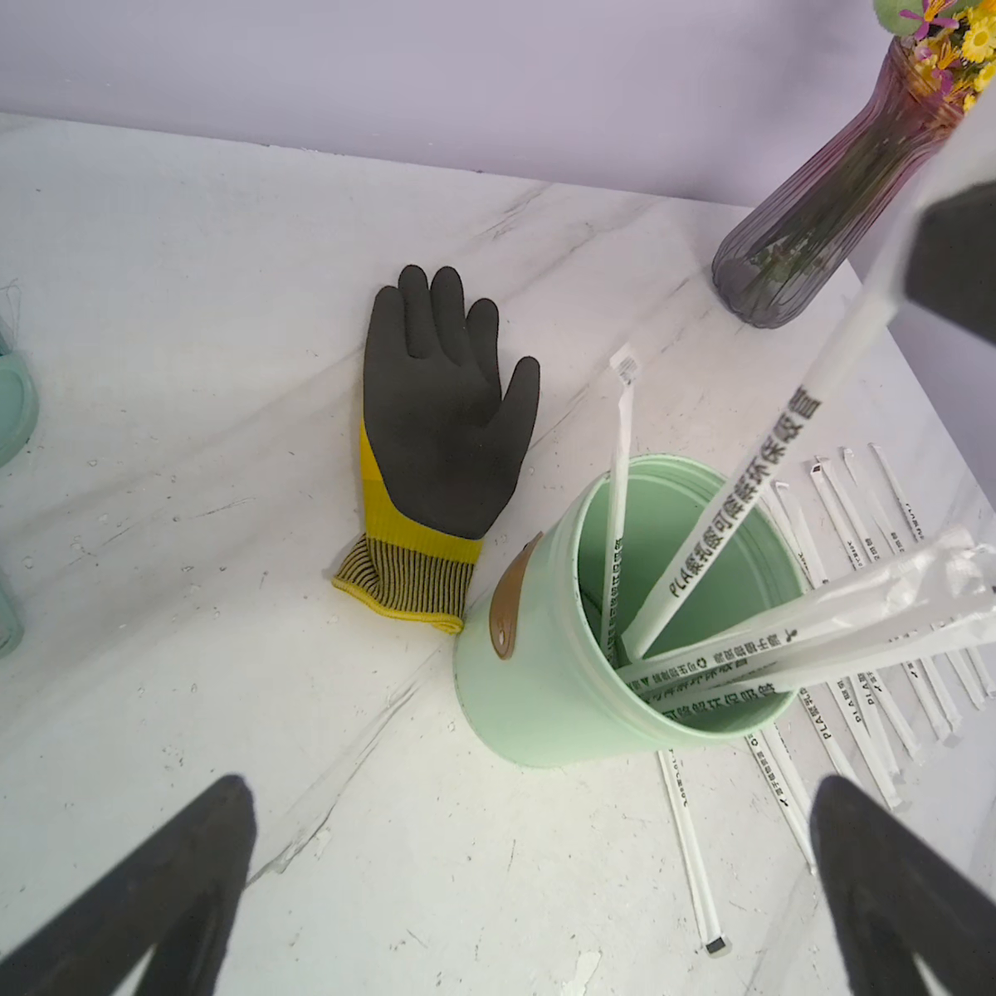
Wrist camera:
[request] What lateral offset do the fingertips have to make up to be aligned with the black-and-yellow glove seen at (444, 444)?
[A] 5.9 centimeters right
[B] 5.9 centimeters left
[reply] B
[request] How far past the fingertips, in the pointing direction, is the black-and-yellow glove seen at (444, 444)?
[A] 12.9 centimeters
[B] 18.5 centimeters
[C] 38.1 centimeters
[D] 26.6 centimeters
[reply] D
